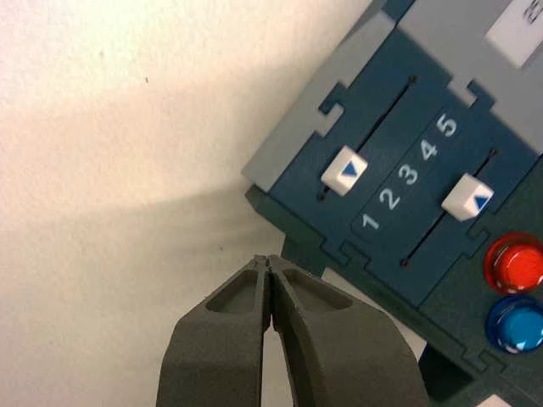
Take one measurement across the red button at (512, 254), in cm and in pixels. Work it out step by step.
True size ≈ 2.9 cm
Edge pixels: (506, 233), (522, 290)
Size in pixels = √((522 − 506)² + (290 − 233)²) = 59 px
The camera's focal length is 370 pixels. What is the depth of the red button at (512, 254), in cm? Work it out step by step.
Depth = focal length × true size ÷ size in pixels = 370 × 2.9 ÷ 59 = 18.2 cm
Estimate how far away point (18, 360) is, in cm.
27.0
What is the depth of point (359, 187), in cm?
17.9
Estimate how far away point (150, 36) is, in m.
0.246
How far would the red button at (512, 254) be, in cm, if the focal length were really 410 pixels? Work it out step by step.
Depth = focal length × true size ÷ size in pixels = 410 × 2.9 ÷ 59 = 20.2 cm
